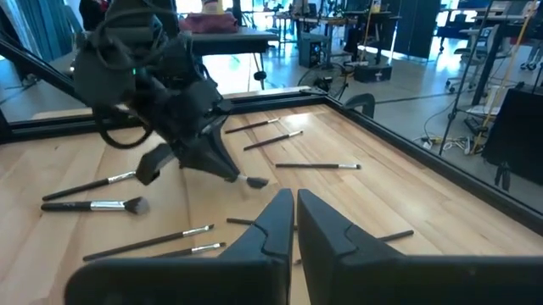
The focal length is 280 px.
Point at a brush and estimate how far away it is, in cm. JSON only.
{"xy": [134, 206], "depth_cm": 35.5}
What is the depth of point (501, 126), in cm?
190.9
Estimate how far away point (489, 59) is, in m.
2.79
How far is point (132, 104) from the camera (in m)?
0.35
